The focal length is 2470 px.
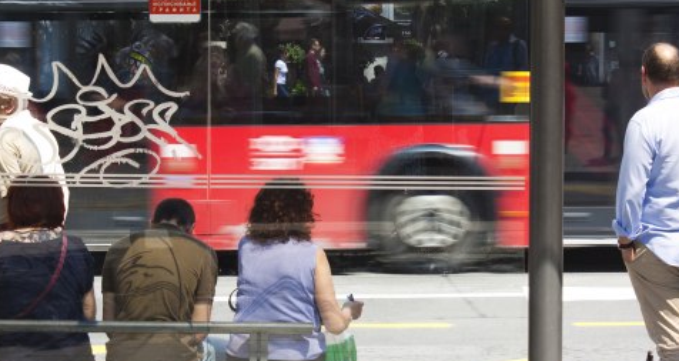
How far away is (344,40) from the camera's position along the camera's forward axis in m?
10.5

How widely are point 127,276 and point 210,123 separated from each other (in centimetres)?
70

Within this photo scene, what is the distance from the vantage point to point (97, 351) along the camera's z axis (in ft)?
32.3

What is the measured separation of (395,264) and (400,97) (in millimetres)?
818

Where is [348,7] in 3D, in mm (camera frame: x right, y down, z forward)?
(39, -721, 10324)

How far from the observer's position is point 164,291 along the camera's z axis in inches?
382

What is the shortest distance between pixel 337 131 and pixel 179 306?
54.1 inches

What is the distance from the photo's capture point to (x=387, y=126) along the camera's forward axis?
10.7 metres

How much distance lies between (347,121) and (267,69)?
0.67 m

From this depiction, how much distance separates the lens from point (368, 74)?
10.7 metres

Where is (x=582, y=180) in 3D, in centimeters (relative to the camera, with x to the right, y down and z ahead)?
(187, 0, 1895)

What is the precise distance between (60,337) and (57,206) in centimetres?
53

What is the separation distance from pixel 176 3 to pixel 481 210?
1583 millimetres

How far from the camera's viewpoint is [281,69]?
1027cm

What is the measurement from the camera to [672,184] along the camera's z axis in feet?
33.4

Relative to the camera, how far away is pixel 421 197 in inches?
396

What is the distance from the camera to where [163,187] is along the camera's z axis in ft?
32.2

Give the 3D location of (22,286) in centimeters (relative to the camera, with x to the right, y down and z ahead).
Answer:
(-124, 41, 964)
